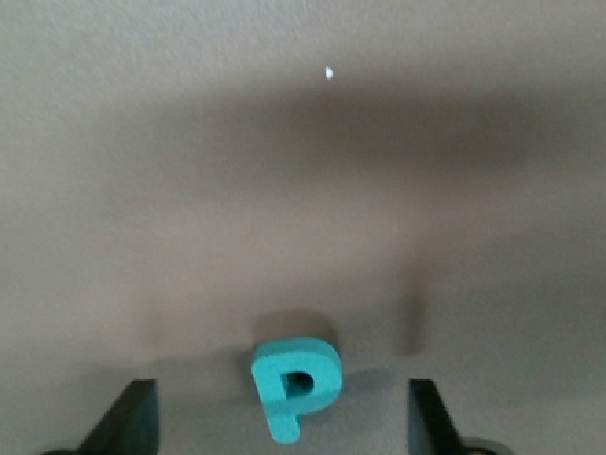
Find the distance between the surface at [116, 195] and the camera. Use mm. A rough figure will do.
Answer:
147 millimeters
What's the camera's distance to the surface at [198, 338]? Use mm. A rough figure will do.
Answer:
162 millimeters
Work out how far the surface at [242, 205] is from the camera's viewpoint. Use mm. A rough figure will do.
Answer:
147 millimeters
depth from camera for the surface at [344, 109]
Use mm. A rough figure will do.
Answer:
136 millimeters
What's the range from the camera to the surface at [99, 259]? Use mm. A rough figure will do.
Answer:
154 millimeters
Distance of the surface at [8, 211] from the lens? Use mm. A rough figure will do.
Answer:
151 millimeters
